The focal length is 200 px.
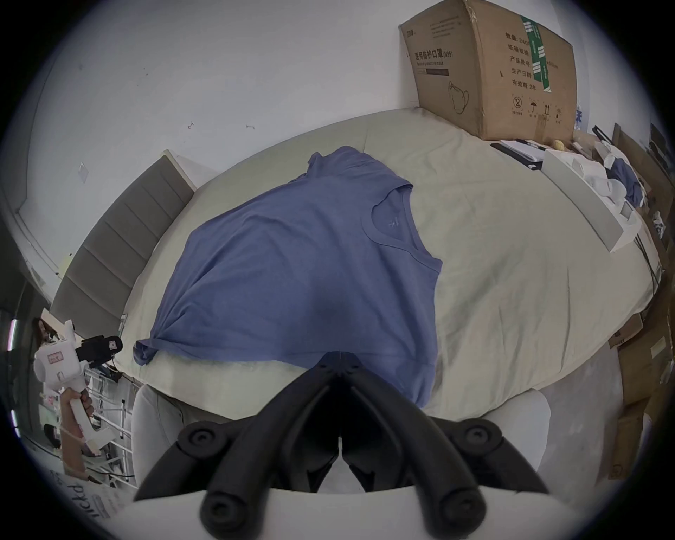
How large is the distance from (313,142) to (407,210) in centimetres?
62.8

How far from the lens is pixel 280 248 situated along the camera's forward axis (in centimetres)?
32.5

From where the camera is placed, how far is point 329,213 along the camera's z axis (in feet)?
1.082

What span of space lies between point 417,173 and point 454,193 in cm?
10.2

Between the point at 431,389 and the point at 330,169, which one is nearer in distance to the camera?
the point at 431,389

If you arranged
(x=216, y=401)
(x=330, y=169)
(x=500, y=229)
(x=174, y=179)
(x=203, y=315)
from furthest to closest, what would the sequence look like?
(x=174, y=179) → (x=330, y=169) → (x=203, y=315) → (x=500, y=229) → (x=216, y=401)

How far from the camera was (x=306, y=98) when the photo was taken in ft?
2.527

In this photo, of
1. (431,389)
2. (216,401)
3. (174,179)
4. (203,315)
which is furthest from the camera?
(174,179)

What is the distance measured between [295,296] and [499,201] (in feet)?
1.267

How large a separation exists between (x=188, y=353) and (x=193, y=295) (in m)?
0.111

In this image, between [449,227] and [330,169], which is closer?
[449,227]

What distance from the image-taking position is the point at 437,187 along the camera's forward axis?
1.097 ft

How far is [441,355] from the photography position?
18.3 centimetres

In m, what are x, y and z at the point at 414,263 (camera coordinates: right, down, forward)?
(0.099, -0.009, 0.244)

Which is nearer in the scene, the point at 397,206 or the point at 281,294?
the point at 281,294

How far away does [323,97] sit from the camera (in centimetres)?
77.0

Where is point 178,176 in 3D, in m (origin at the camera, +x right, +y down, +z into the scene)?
(-1.028, -0.606, 0.929)

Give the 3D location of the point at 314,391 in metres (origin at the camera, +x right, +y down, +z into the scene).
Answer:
(-0.009, 0.049, 0.071)

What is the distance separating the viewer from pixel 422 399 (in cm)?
15.7

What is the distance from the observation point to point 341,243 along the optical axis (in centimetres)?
28.5

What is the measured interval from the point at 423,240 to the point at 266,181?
1.794ft

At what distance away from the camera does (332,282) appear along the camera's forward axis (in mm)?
257

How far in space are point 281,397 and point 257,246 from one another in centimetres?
32.0
